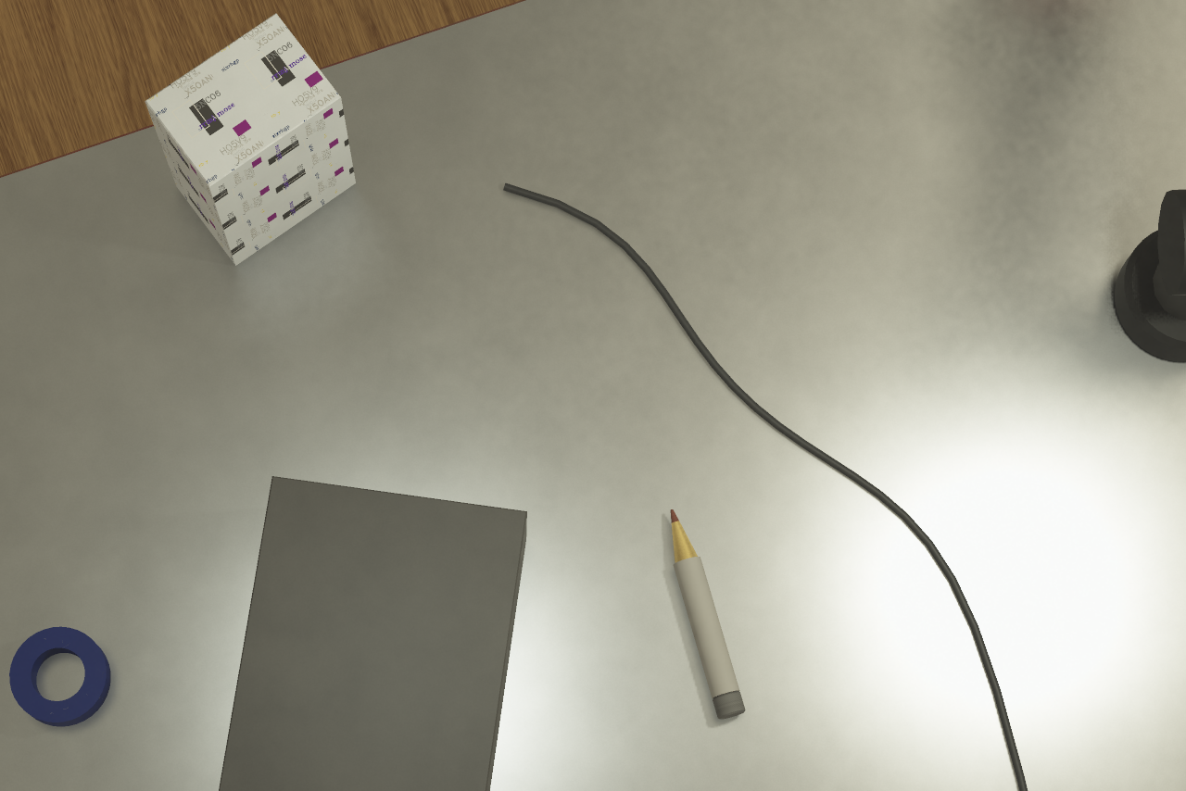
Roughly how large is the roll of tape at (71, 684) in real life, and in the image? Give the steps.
Physical size ≈ 6.0 cm
Endpoints: (21, 647), (100, 706)
Apparent size = √((100 − 21)² + (706 − 647)²) = 99 px
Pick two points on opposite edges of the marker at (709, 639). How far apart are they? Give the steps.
Physical size ≈ 13.2 cm
Endpoints: (671, 509), (732, 716)
Apparent size = √((732 − 671)² + (716 − 509)²) = 216 px
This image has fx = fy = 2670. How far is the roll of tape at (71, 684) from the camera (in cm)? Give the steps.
Depth = focal length × physical size ÷ apparent size = 2670 × 6.0 ÷ 99 = 161.8 cm
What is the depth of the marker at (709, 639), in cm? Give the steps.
Depth = focal length × physical size ÷ apparent size = 2670 × 13.2 ÷ 216 = 163.2 cm
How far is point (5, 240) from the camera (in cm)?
167.7
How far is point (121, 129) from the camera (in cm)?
256.3
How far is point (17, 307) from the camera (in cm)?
166.7
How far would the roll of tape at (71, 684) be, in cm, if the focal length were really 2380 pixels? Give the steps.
Depth = focal length × physical size ÷ apparent size = 2380 × 6.0 ÷ 99 = 144.2 cm
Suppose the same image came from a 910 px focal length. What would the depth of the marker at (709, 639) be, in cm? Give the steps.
Depth = focal length × physical size ÷ apparent size = 910 × 13.2 ÷ 216 = 55.6 cm
